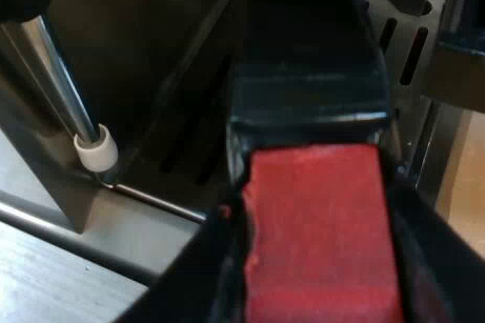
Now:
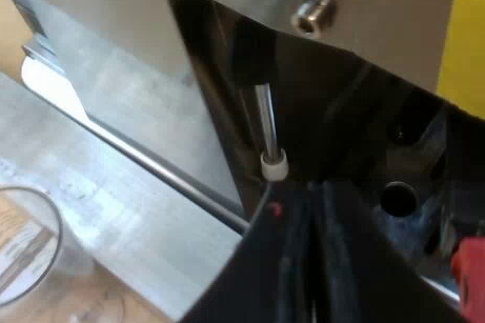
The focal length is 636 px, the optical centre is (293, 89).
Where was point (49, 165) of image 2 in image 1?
out of view
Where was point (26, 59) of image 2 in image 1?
out of view
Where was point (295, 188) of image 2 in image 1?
on the gripper
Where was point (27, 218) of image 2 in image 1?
out of view
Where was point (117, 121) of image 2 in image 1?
out of view
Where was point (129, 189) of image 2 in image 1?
out of view
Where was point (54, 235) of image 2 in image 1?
out of view
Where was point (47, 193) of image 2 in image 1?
out of view
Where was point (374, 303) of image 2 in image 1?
on the gripper
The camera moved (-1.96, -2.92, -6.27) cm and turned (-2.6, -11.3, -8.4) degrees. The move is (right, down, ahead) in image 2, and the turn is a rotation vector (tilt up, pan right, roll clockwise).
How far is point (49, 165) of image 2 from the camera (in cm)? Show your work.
Same point in image 1: out of view, so can't triangulate
Depth ≈ 34.8 cm
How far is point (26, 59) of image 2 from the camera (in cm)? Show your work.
Same point in image 1: out of view, so can't triangulate
Depth ≈ 39.2 cm
